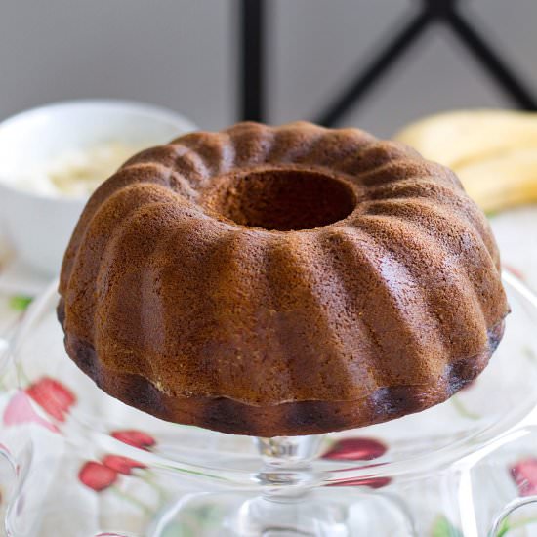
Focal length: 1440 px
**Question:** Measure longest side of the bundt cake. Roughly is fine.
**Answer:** 22cm

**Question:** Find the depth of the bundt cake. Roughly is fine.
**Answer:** 72cm

